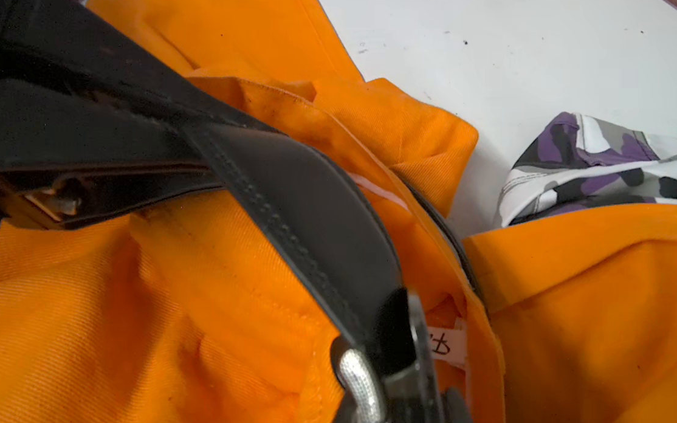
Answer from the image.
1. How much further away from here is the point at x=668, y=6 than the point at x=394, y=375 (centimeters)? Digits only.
33.7
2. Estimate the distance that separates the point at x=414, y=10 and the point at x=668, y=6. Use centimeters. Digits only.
30.9
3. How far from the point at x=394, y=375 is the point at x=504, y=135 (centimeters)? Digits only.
31.5
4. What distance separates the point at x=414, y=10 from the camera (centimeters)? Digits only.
43.9
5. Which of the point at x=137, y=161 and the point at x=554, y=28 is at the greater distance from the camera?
point at x=554, y=28
